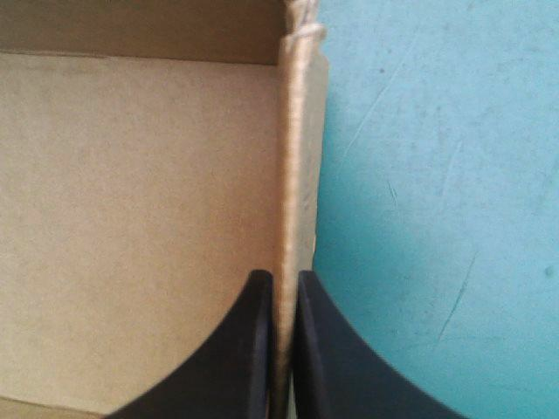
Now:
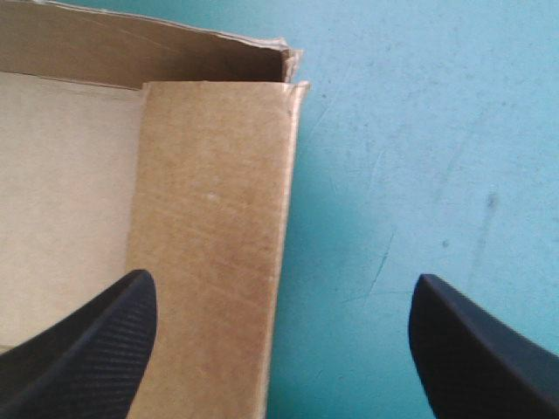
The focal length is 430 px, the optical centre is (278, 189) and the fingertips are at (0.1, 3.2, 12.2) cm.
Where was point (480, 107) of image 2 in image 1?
out of view
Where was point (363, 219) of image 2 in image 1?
[433, 236]
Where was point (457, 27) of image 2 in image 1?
out of view
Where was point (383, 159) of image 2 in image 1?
[462, 154]
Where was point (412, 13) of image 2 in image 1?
out of view
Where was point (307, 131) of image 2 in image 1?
[358, 118]
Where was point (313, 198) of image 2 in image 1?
[364, 208]
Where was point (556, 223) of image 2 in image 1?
out of view
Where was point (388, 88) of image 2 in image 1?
[469, 58]
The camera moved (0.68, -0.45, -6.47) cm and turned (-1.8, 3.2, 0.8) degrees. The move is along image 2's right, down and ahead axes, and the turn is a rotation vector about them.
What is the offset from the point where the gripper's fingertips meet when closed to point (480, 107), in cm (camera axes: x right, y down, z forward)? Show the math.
Match in image 1: out of view, so can't triangulate
Estimated depth ≈ 25.7 cm
Right of the camera = (x - centre x) · depth / focal length = (480 - 278) · 25.7 / 430 = 12.1 cm
Down from the camera = (y - centre y) · depth / focal length = (107 - 189) · 25.7 / 430 = -4.9 cm
From the fingertips = (right, down, depth) - fingertips = (12.1, -4.9, 25.7) - (0.1, 3.2, 12.2) = (12.0, -8.1, 13.5) cm
Between the fingers? no
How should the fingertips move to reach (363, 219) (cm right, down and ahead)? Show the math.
Match in image 1: (433, 236)
Lens distortion: small
With the camera's turn undone = (433, 236) rotated by (1.8, -3.2, -0.8) degrees = (407, 220)
Shift in x = 407 - 363 = 44 px
Pixels from centre = 407 - 278 = 129 px
Depth = (focal length · move right - pixels from centre · move ahead) / shift = (430 · 0.68 - 129 · (-6.47)) / 44 = (292.4 - (-834.63)) / 44 = 1127.03 / 44 = 25.6 cm
Right of the camera = (x - centre x) · depth / focal length = (363 - 278) · 25.6 / 430 = 5.1 cm
Down from the camera = (y - centre y) · depth / focal length = (219 - 189) · 25.6 / 430 = 1.8 cm
From the fingertips = (right, down, depth) - fingertips = (5.1, 1.8, 25.6) - (0.1, 3.2, 12.2) = (5.0, -1.4, 13.4) cm
Between the fingers? no
